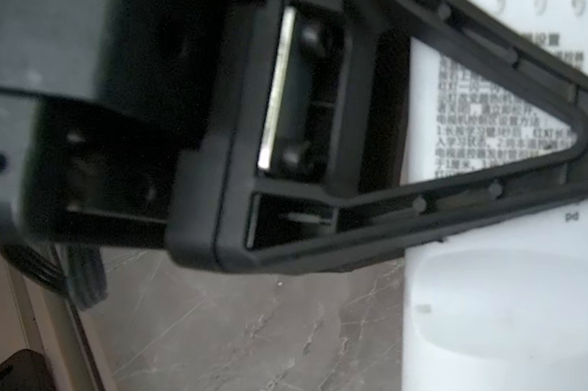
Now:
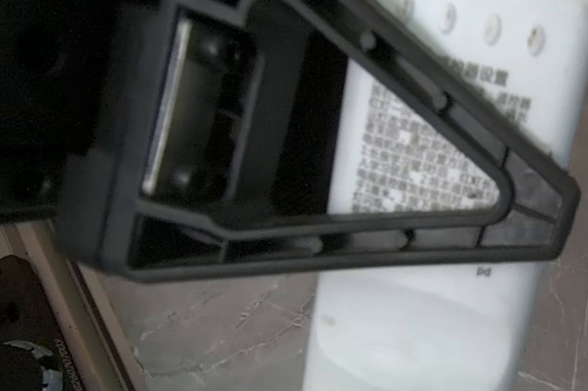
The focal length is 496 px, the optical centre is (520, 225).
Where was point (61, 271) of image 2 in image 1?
[75, 361]
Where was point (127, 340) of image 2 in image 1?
out of view
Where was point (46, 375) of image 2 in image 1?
out of view
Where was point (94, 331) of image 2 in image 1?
out of view
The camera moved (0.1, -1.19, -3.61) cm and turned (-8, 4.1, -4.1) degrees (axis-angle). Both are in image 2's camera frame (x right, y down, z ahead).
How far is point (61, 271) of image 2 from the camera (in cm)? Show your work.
Same point in image 1: (75, 361)
Lens distortion: small, but non-square pixels can throw off triangulation
Depth ≈ 35.3 cm
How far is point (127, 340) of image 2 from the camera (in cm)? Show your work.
Same point in image 1: out of view, so can't triangulate
Depth ≈ 32.8 cm
